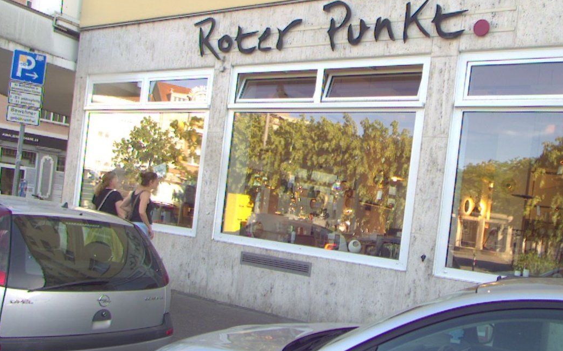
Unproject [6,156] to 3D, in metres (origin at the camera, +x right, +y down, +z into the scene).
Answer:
(-13.11, -0.79, 27.60)

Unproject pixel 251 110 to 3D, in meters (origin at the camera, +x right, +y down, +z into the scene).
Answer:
(-0.42, -0.92, 8.24)

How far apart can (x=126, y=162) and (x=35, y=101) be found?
247 cm

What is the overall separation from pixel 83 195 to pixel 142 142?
1.74 meters

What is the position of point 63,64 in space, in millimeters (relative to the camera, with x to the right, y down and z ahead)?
(-4054, -1972, 10850)

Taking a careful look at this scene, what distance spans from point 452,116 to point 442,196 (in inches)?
36.9

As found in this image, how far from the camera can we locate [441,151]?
6.32 metres

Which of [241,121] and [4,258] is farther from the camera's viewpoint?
[241,121]

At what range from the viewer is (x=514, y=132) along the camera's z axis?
11023mm

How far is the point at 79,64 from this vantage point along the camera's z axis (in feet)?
35.9

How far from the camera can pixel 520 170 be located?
35.5 feet

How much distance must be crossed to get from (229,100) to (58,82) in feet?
17.5

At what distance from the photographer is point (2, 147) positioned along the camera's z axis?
2625 centimetres

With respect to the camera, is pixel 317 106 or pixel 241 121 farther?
pixel 241 121

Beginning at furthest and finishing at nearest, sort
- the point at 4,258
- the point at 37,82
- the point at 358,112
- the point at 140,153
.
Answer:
the point at 140,153, the point at 37,82, the point at 358,112, the point at 4,258

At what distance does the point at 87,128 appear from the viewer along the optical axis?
10649 millimetres

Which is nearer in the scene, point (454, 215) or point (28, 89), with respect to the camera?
point (454, 215)

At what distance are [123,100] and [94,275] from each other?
26.7ft

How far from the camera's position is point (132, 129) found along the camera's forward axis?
11593 mm

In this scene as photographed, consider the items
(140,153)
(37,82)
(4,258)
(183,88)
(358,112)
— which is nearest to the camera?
(4,258)

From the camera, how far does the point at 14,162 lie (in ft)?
88.1

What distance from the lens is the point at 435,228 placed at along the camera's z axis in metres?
6.23

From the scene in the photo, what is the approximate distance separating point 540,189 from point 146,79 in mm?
14469
